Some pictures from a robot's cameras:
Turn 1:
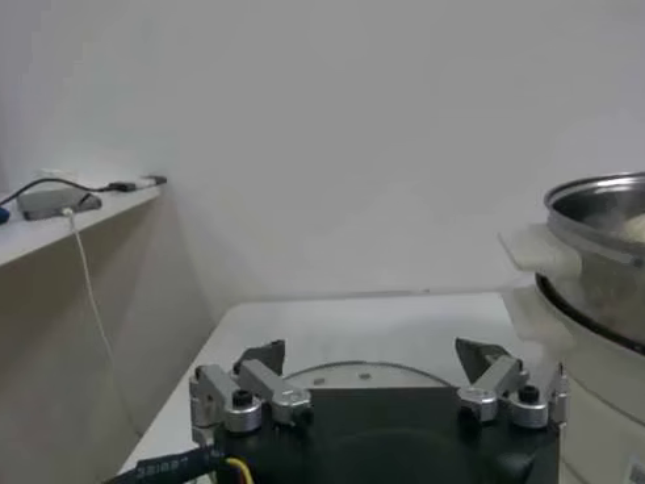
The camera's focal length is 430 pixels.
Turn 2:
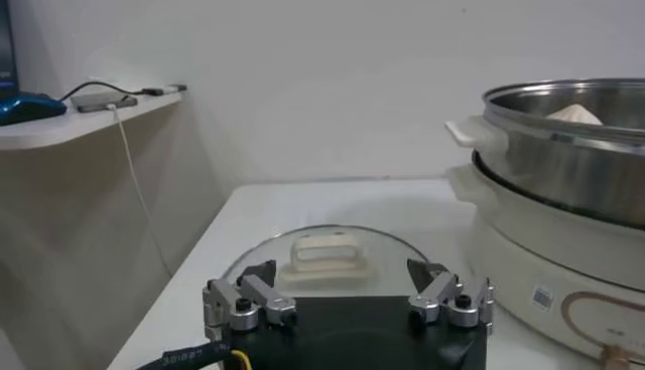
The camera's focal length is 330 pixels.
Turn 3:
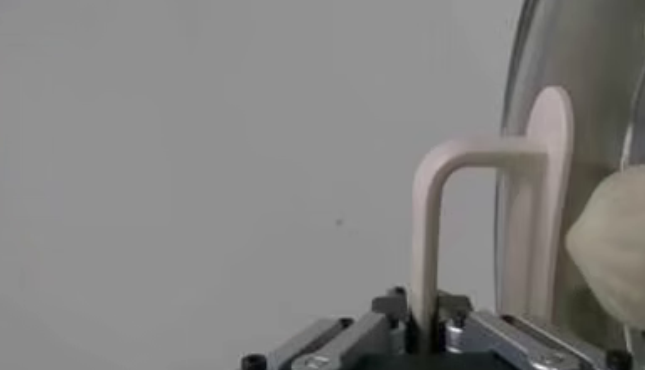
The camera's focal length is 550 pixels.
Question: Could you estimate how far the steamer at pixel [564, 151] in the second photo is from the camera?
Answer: Roughly 257 millimeters.

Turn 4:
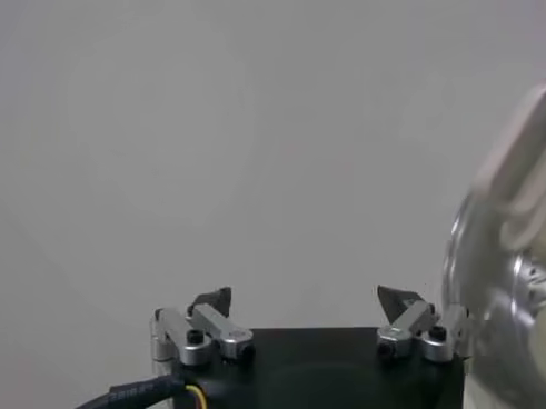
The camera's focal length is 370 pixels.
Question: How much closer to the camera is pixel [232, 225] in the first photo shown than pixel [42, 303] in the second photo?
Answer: 212 millimeters.

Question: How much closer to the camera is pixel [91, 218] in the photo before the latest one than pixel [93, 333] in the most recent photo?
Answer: 90 millimeters.

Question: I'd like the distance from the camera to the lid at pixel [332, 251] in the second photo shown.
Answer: Roughly 407 millimeters.

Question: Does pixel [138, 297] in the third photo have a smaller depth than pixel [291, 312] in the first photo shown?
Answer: Yes.

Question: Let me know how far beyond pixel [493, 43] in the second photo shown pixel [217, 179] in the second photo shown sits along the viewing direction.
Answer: Roughly 152 millimeters.

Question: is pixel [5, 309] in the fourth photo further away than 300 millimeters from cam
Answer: Yes.

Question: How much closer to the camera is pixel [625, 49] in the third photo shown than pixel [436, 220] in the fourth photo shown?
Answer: 318 millimeters.

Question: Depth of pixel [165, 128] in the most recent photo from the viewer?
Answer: Roughly 566 millimeters.

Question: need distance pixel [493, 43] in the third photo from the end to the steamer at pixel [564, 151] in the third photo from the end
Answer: Roughly 439 millimeters.

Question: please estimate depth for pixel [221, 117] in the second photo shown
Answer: Roughly 698 millimeters.

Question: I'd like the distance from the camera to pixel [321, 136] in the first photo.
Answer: Roughly 658 millimeters.

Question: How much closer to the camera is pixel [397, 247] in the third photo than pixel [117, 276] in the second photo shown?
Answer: 347 millimeters.

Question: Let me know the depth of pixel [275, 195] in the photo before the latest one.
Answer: Roughly 523 millimeters.

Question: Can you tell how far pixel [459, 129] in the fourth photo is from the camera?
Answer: Roughly 544 millimeters.

